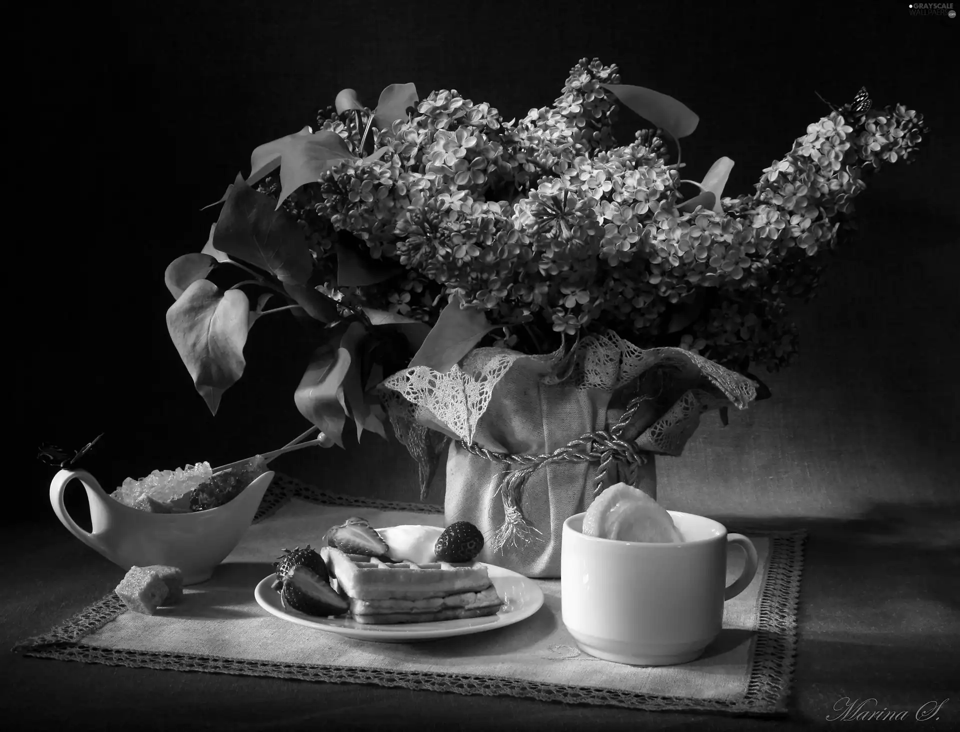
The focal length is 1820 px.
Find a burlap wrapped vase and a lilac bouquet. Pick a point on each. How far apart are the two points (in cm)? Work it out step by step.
Burlap wrapped vase: at (551, 432), depth ≈ 109.5 cm
Lilac bouquet: at (512, 237), depth ≈ 102.2 cm
Difference across the image ≈ 11.5 cm
Depth difference = 109.5 − 102.2 = 7.3 cm
Total distance = √(difference across the image² + depth difference²) = √(11.5² + 7.3²) = 13.6 cm
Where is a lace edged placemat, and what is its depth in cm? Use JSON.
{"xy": [422, 671], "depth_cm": 95.6}
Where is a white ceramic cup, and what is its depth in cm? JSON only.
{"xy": [648, 592], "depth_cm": 93.5}
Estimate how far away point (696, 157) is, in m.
1.45
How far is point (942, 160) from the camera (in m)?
1.43
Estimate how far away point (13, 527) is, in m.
1.28
